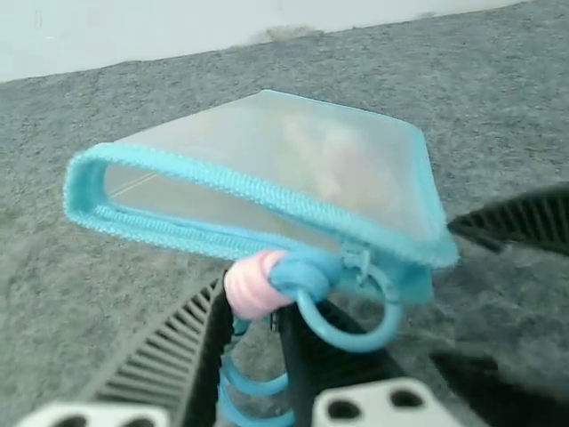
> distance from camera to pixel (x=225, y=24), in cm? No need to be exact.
Roughly 36 centimetres.
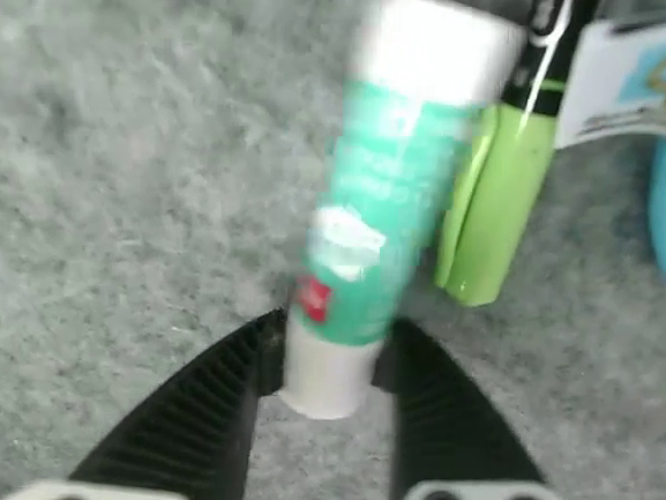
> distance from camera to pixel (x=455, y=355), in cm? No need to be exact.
Roughly 13 centimetres.
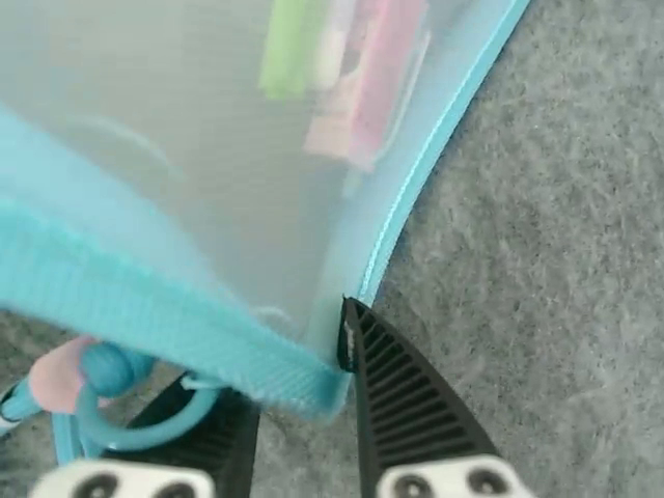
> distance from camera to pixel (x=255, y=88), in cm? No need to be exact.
Roughly 16 centimetres.
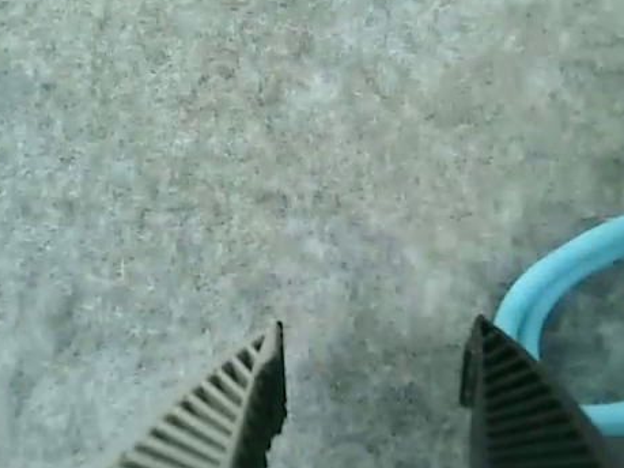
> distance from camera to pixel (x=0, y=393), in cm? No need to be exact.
Roughly 15 centimetres.
